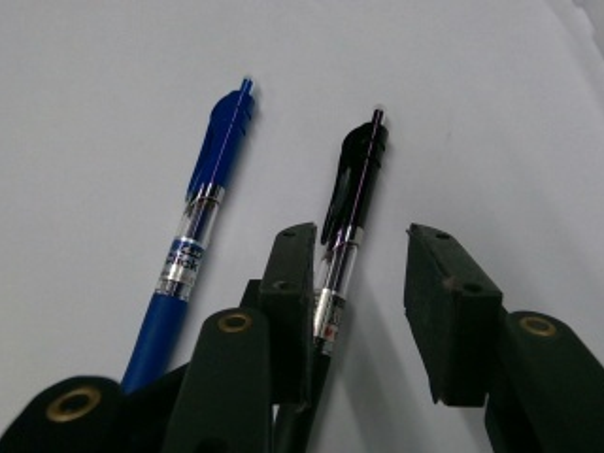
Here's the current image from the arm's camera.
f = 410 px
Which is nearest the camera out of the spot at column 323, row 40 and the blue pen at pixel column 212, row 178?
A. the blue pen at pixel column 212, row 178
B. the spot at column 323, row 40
A.

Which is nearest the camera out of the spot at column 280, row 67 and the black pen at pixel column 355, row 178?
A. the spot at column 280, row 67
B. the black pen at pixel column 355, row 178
B.

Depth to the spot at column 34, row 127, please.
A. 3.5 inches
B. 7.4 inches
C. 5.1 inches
B.

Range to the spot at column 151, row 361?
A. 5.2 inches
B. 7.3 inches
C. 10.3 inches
A.

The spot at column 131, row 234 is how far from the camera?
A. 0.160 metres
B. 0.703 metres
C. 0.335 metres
A.

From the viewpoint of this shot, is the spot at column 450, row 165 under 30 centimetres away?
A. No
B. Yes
B.

